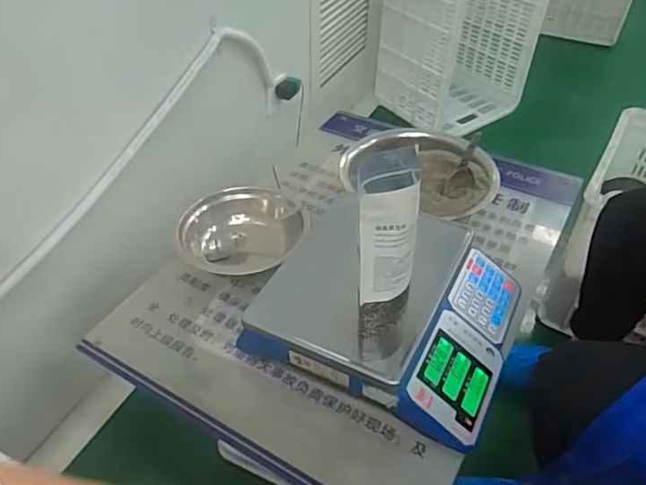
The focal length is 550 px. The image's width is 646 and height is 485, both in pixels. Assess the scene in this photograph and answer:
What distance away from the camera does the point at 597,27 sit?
2518 millimetres

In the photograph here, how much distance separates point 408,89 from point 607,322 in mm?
1162

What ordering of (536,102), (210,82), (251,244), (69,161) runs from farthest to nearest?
(536,102), (210,82), (251,244), (69,161)

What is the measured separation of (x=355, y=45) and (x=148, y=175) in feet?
2.857

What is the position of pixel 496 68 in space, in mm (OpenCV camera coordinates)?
(626, -629, 2004)

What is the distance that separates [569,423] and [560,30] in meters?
2.398

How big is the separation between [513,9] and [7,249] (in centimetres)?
173.2

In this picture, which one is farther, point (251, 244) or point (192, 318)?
point (251, 244)

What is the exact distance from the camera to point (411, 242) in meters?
0.585

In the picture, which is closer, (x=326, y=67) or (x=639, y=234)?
(x=639, y=234)

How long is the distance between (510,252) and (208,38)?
0.686 meters

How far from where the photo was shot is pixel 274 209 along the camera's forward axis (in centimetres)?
96.8

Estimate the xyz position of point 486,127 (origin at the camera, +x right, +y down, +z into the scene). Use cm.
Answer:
(58.3, -41.1, 197.8)

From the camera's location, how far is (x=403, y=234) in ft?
1.880

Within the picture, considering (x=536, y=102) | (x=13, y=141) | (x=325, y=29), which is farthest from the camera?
(x=536, y=102)

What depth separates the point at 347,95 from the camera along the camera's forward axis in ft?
6.026

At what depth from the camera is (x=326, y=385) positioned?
0.744 meters

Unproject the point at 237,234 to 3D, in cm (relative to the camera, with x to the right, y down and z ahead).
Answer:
(-15.0, -1.5, 95.3)

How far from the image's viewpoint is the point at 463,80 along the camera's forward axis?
209.9 cm

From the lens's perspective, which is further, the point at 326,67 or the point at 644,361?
the point at 326,67

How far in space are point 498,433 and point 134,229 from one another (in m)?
0.860

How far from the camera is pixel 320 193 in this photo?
1062 millimetres

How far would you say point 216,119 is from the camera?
1.264 m
